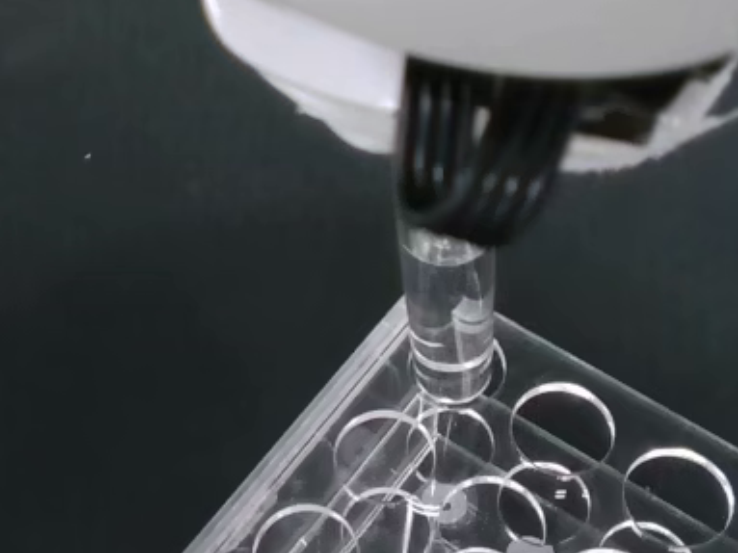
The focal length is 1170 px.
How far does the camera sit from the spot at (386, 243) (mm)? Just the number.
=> 339
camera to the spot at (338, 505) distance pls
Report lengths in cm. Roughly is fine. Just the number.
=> 25
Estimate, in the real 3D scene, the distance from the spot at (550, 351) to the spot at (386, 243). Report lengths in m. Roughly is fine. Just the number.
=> 0.11
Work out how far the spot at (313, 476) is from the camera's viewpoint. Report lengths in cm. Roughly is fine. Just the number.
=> 23
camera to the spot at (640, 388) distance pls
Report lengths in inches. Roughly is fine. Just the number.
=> 12
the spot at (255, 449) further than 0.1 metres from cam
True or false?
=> True.
